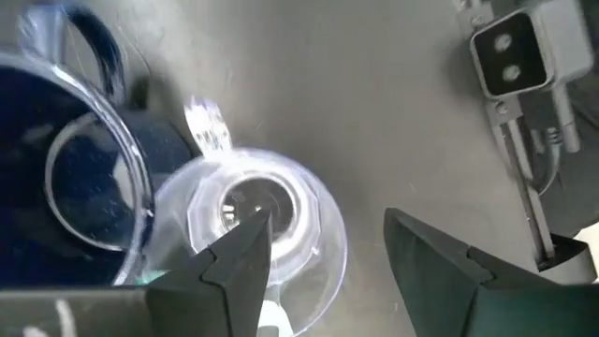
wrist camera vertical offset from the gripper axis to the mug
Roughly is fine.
11 mm up.
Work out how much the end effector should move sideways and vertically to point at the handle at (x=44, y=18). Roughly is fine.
111 mm left / 72 mm up.
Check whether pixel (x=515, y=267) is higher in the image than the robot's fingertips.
No.
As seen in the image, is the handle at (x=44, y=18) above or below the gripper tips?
Above.
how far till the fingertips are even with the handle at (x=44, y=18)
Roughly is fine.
34 mm.
